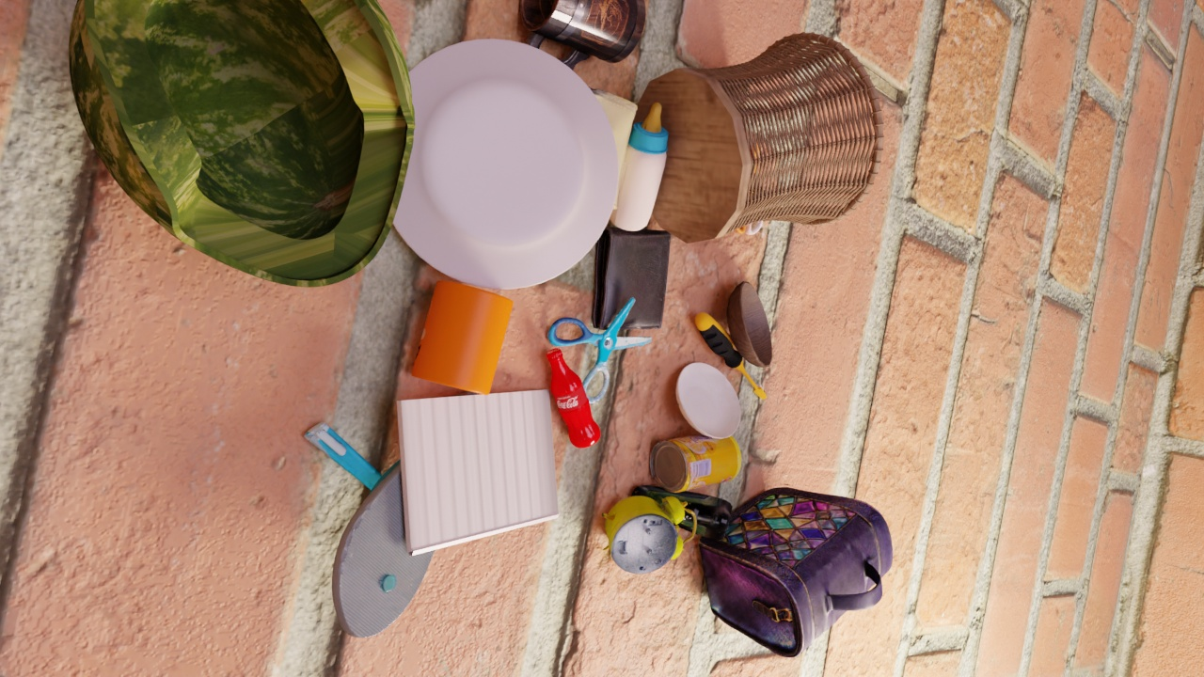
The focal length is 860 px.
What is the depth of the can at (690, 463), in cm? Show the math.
Edge pixels: (649, 467), (741, 456)
Actual size across the view ≈ 11.8 cm
Apparent size = √((741 − 649)² + (467 − 456)²) = 93 px
Depth = focal length × actual size ÷ apparent size = 860 × 11.8 ÷ 93 = 109.1 cm
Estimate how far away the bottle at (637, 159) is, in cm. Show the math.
Edge pixels: (657, 102), (628, 231)
Actual size across the view ≈ 14.7 cm
Apparent size = √((657 − 628)² + (231 − 102)²) = 132 px
Depth = focal length × actual size ÷ apparent size = 860 × 14.7 ÷ 132 = 95.8 cm
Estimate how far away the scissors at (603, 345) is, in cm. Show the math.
Edge pixels: (555, 347), (632, 297)
Actual size across the view ≈ 10.6 cm
Apparent size = √((632 − 555)² + (347 − 297)²) = 92 px
Depth = focal length × actual size ÷ apparent size = 860 × 10.6 ÷ 92 = 99.1 cm
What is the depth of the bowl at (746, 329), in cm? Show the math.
Edge pixels: (740, 282), (764, 367)
Actual size across the view ≈ 11.6 cm
Apparent size = √((764 − 740)² + (367 − 282)²) = 88 px
Depth = focal length × actual size ÷ apparent size = 860 × 11.6 ÷ 88 = 113.4 cm
